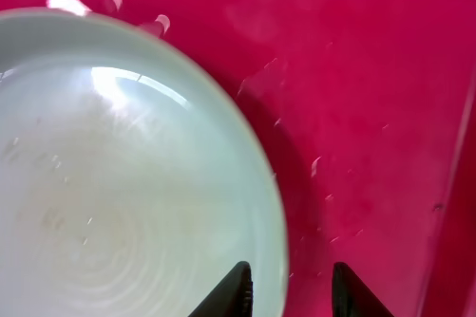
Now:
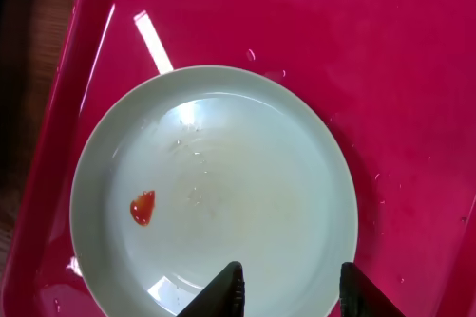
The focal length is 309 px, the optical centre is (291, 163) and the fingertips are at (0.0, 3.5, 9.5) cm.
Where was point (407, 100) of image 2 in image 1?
[345, 48]
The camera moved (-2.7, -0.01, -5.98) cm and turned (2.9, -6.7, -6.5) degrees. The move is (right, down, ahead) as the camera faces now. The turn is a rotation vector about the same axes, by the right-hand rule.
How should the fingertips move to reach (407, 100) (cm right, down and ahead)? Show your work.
Match in image 1: (345, 48)
Lens distortion: small
Corrected for the turn = (345, 48) rotated by (-2.9, 6.7, 6.5) degrees = (394, 71)
Parallax in y = 71 - 100 = -29 px
Pixels from centre = 71 - 163 = -92 px
Depth = (focal length · move down - pixels from centre · move ahead) / parallax = (309 · (-0.01) - (-92) · (-5.98)) / (-29) = (-3.09 - 550.16) / (-29) = -553.25 / (-29) = 19.1 cm
Right of the camera = (x - centre x) · depth / focal length = (407 - 291) · 19.1 / 309 = 7.2 cm
Down from the camera = (y - centre y) · depth / focal length = (100 - 163) · 19.1 / 309 = -3.9 cm
From the fingertips = (right, down, depth) - fingertips = (7.2, -3.9, 19.1) - (0.0, 3.5, 9.5) = (7.2, -7.4, 9.6) cm
Between the fingers? no
